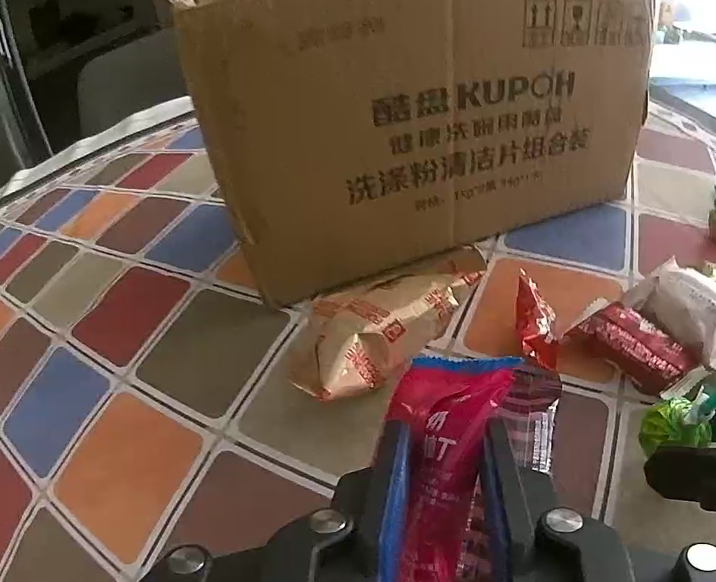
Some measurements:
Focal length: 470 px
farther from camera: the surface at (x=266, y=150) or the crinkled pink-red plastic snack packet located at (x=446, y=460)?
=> the surface at (x=266, y=150)
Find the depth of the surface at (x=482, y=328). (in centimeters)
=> 20.3 cm
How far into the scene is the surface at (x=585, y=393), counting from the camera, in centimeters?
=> 16.8 cm
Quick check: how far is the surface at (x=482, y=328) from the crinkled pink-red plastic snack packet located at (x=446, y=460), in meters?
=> 0.102 m
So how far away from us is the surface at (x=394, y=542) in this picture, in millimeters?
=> 79 mm
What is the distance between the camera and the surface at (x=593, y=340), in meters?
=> 0.172 m
